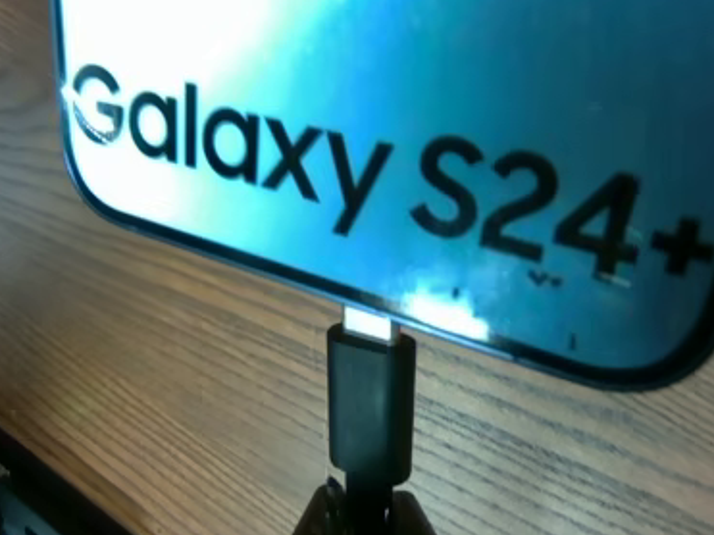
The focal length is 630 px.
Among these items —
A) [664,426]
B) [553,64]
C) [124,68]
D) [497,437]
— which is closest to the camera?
[553,64]

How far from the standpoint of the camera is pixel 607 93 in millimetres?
49

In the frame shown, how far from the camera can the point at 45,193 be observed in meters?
0.32

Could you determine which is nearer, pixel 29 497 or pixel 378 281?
pixel 378 281

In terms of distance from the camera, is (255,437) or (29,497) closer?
(255,437)

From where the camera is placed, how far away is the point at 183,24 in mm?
65

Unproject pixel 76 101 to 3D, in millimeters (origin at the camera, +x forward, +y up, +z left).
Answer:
(75, 19, 33)

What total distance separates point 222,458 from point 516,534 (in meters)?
0.14

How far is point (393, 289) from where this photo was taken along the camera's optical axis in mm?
62

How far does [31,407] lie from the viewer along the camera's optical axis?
35.8 centimetres

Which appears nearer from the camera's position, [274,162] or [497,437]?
[274,162]

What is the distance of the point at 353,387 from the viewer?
8.6 cm

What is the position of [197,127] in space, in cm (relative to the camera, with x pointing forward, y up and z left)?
(6.8, 1.5, 1.7)

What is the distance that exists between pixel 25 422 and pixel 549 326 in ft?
1.25

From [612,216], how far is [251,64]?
0.122 ft

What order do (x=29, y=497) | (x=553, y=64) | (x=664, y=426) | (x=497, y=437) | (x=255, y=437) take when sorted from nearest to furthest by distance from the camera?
1. (x=553, y=64)
2. (x=664, y=426)
3. (x=497, y=437)
4. (x=255, y=437)
5. (x=29, y=497)

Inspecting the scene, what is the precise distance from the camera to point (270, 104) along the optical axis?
6.3 cm

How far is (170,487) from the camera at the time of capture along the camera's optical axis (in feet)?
1.05

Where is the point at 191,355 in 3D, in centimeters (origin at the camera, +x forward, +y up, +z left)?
(29.5, -4.1, 7.7)

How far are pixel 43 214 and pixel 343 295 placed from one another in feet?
1.00

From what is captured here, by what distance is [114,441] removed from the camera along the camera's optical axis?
33.2 centimetres

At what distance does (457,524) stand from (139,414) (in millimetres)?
170
